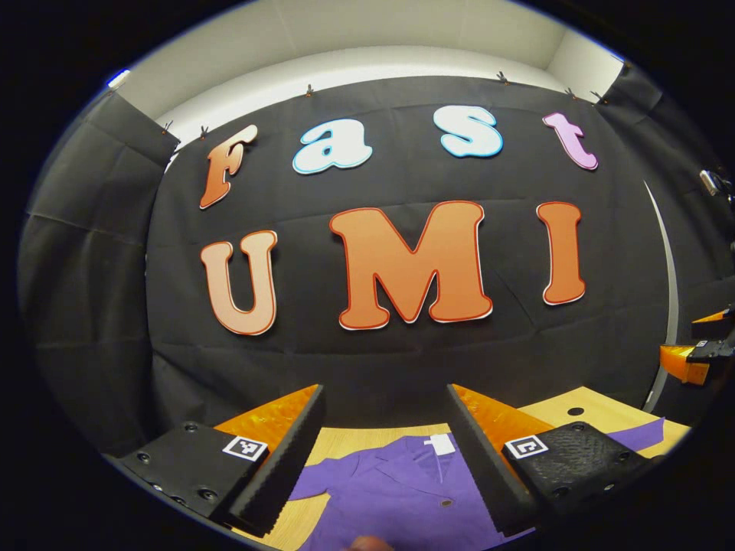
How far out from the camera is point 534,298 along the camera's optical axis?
548mm

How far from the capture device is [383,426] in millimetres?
637

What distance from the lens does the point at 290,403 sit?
11.5 centimetres

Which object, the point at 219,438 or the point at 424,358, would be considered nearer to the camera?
the point at 219,438

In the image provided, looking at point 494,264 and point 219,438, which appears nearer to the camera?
point 219,438

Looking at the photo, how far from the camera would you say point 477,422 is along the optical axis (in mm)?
88

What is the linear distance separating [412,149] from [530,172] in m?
0.365

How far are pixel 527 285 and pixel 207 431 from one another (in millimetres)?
693

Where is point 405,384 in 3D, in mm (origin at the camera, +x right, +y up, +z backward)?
(103, -346, -617)

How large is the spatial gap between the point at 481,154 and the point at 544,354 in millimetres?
697

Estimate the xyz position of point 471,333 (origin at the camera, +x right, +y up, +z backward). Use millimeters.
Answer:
(265, -168, -573)

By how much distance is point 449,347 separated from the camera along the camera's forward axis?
59.7 centimetres

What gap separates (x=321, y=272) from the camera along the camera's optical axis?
64.1 cm

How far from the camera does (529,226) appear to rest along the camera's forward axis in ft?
1.797

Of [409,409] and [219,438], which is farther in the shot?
[409,409]

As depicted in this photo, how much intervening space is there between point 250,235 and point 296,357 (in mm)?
434

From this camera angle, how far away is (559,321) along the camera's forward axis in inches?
21.23

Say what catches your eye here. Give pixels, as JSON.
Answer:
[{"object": "purple garment", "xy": [390, 490]}, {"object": "bench", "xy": [586, 404]}]
